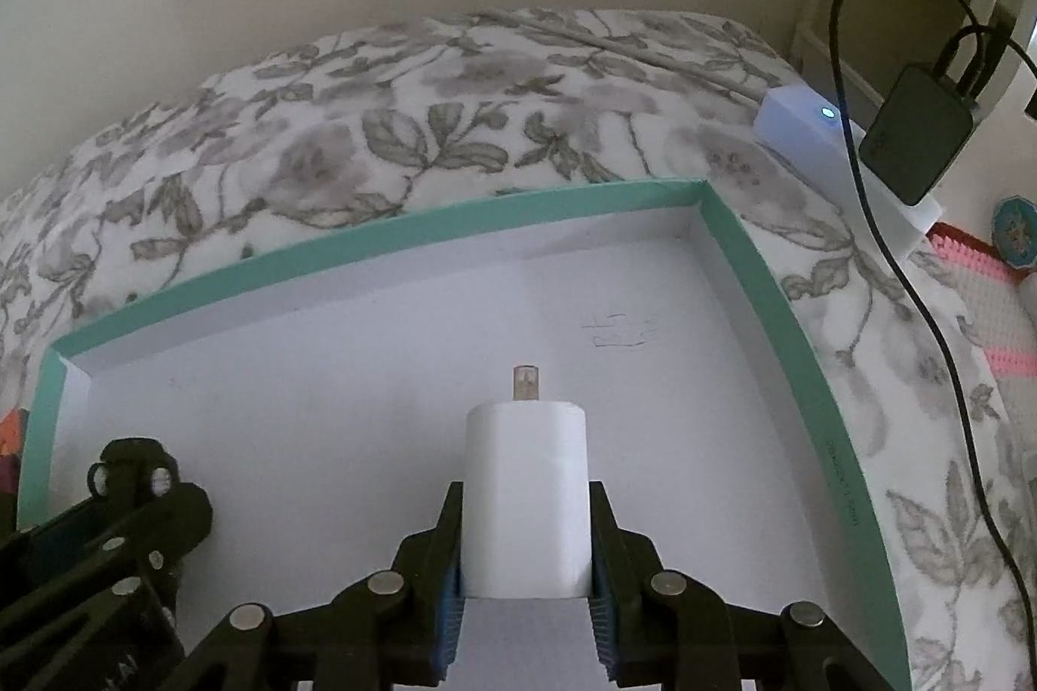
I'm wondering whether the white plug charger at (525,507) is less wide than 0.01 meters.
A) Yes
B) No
B
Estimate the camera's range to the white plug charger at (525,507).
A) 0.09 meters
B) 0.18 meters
A
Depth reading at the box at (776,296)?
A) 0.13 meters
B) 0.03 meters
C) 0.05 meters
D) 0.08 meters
A
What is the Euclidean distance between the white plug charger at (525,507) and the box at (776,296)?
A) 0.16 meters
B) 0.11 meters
B
